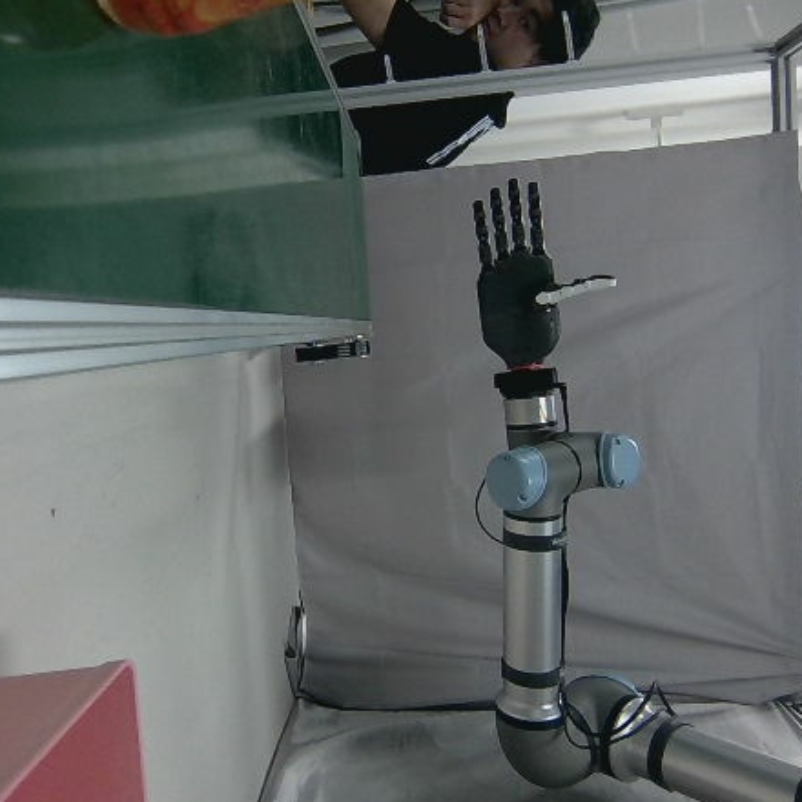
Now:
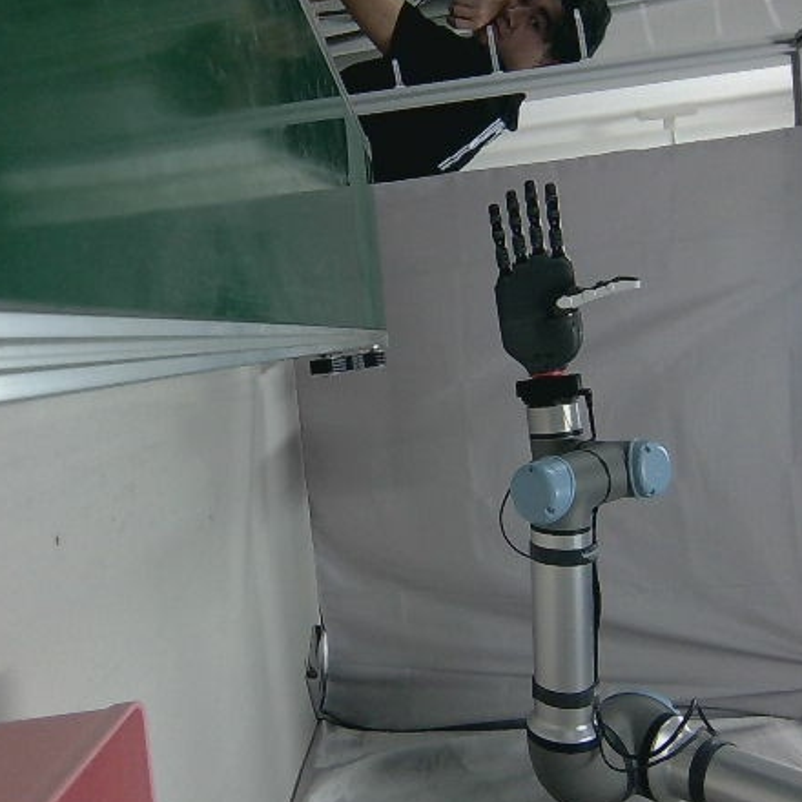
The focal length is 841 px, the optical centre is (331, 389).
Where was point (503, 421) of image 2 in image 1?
[482, 412]
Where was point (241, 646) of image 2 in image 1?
[223, 622]
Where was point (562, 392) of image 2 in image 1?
[538, 385]
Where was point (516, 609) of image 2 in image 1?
[489, 594]
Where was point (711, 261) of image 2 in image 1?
[687, 262]
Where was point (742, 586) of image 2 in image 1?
[708, 576]
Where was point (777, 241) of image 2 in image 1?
[751, 244]
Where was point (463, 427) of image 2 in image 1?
[443, 417]
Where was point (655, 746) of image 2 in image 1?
[616, 725]
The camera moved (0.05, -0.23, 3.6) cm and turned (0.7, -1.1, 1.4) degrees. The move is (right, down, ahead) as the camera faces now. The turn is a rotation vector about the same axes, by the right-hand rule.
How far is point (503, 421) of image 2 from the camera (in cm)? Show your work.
Match in image 1: (482, 412)
Lens distortion: small
Corrected for the turn = (482, 412) rotated by (-0.7, 1.1, -1.4) degrees = (499, 418)
Parallax in x = 499 - 503 = -4 px, too small to triangulate
Estimated depth ≈ 149.7 cm
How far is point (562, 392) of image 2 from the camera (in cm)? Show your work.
Match in image 1: (538, 385)
Lens distortion: small
Corrected for the turn = (538, 385) rotated by (-0.7, 1.1, -1.4) degrees = (555, 390)
Parallax in x = 555 - 562 = -7 px, too small to triangulate
Estimated depth ≈ 109.5 cm
